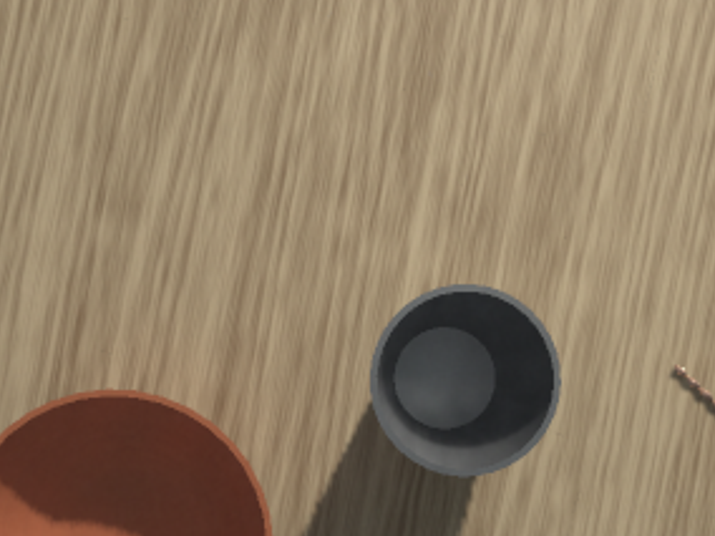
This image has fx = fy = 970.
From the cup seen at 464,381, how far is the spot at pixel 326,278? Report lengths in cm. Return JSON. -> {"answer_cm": 9}
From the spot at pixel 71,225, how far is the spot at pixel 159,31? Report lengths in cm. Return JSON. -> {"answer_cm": 10}
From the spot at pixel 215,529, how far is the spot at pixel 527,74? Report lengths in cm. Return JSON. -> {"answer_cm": 27}
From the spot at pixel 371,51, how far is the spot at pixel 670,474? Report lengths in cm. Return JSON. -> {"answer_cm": 26}
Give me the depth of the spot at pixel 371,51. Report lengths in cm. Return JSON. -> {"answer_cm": 49}
